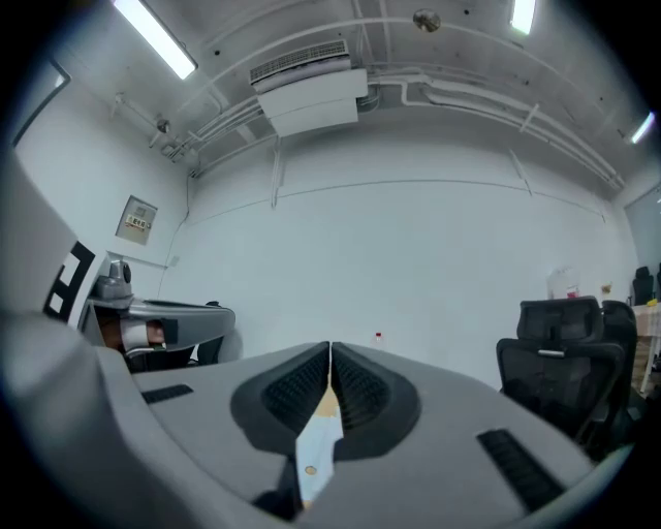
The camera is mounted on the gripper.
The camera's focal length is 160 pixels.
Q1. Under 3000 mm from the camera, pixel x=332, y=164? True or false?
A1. true

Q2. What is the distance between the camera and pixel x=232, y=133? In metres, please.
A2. around 1.392 m

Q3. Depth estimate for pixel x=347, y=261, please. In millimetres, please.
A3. around 1074 mm

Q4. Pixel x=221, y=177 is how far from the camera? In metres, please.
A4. around 1.661 m

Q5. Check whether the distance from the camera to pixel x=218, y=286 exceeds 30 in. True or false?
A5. true

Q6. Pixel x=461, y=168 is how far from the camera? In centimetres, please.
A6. around 103.2 cm

